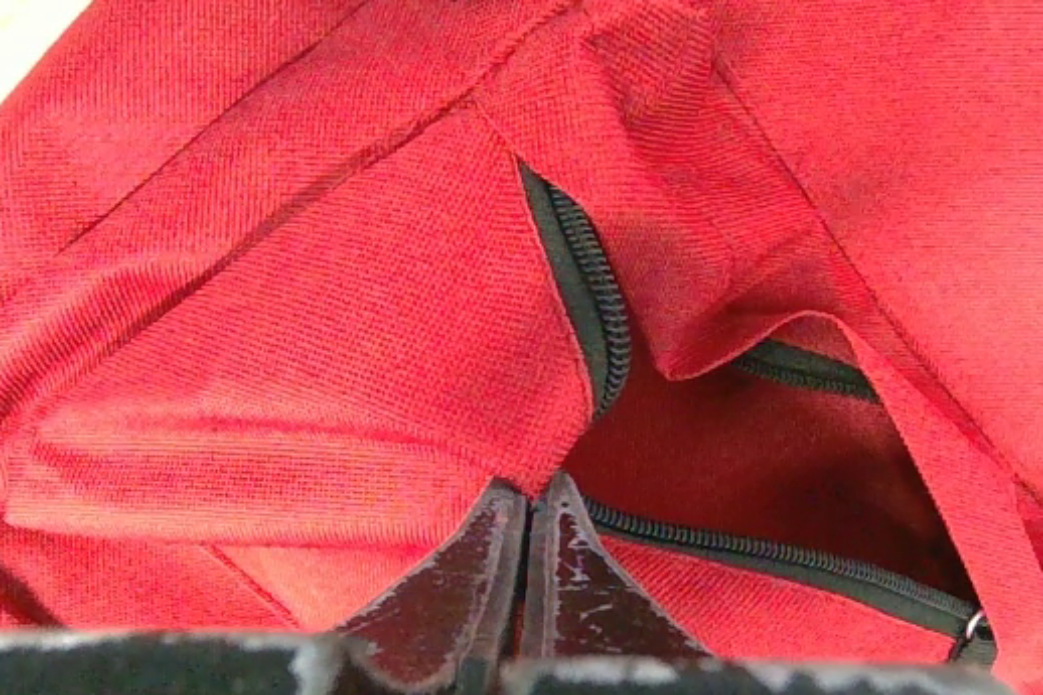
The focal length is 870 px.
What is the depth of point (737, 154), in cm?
21.6
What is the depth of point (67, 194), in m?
0.203
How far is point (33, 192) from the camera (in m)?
0.201
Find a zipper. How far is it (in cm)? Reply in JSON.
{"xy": [592, 297], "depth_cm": 20.5}
